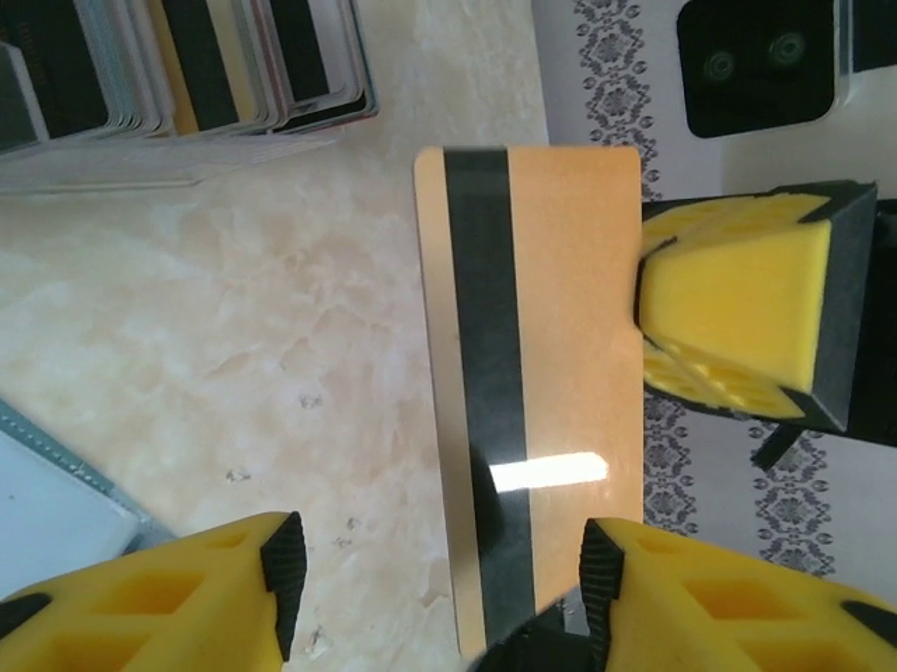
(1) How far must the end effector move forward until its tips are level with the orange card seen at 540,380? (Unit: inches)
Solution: Roughly 0.7 in
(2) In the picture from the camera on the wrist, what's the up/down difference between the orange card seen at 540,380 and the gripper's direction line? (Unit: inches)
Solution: Up: 0.9 in
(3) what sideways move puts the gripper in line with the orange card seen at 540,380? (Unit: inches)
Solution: Right: 0.7 in
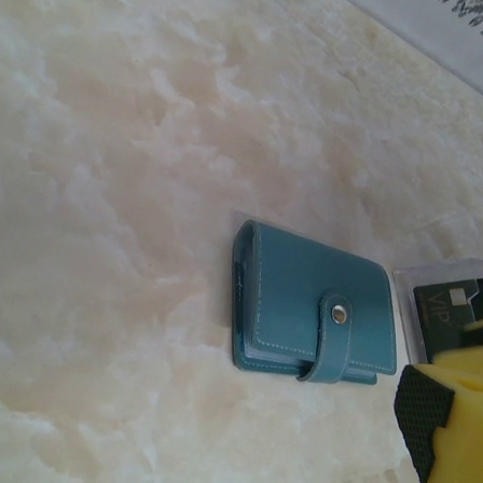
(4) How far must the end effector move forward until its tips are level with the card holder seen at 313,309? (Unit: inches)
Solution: Roughly 4.5 in
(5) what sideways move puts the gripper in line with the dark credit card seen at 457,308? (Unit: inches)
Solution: Right: 7.0 in
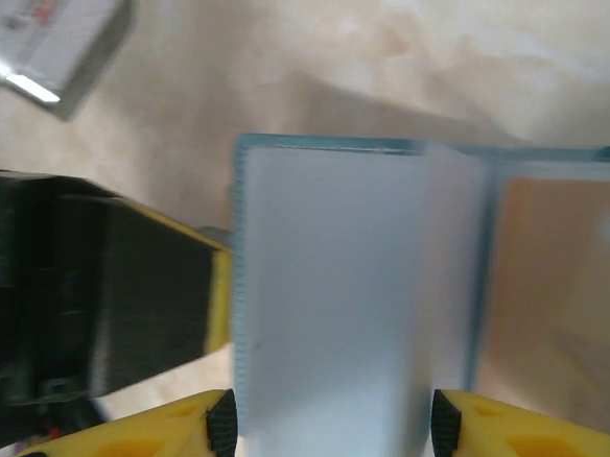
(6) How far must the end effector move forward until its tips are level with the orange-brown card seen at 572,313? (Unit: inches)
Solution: Roughly 0.9 in
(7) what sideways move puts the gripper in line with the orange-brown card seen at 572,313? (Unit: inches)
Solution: Right: 2.5 in
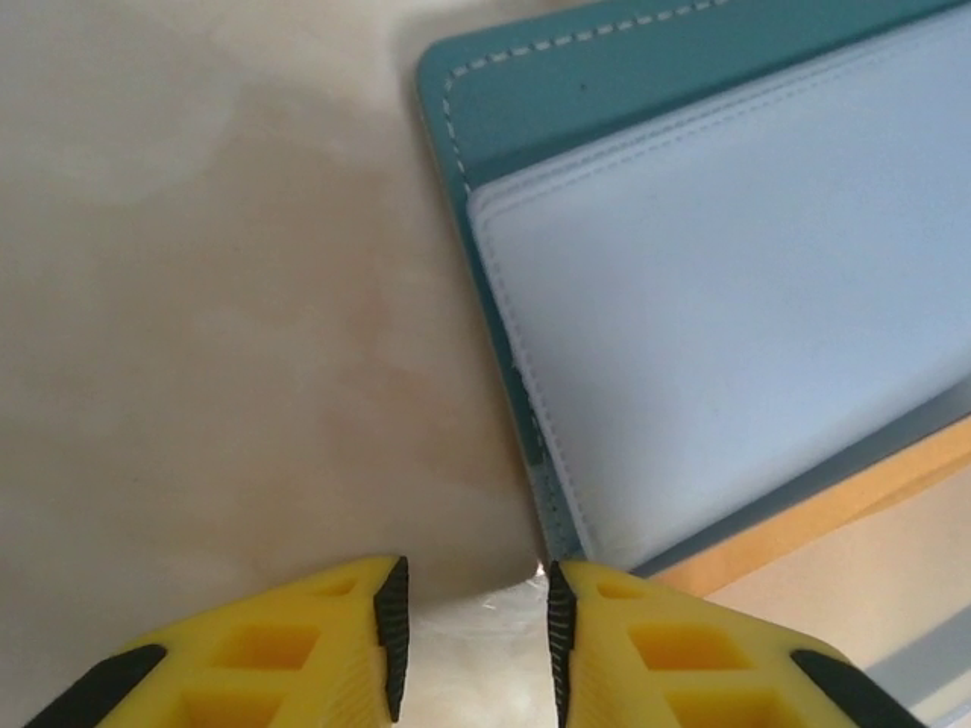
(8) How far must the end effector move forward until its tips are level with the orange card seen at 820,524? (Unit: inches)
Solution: Roughly 0.5 in
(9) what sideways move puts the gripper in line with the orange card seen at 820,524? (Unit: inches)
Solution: Right: 2.4 in
